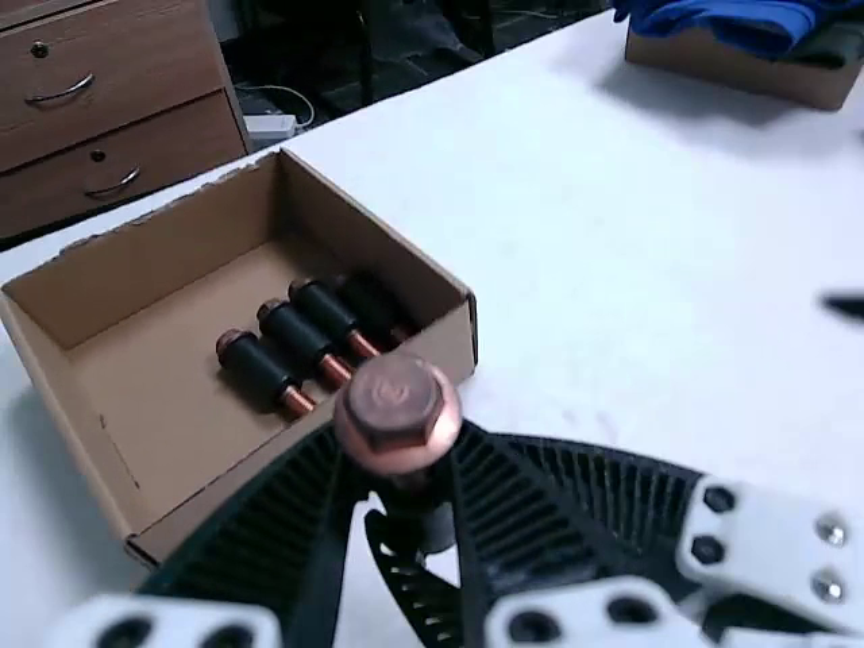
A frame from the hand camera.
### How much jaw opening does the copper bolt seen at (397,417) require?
23 millimeters

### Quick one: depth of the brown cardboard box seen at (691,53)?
402 millimeters

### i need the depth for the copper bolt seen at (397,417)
108 millimeters

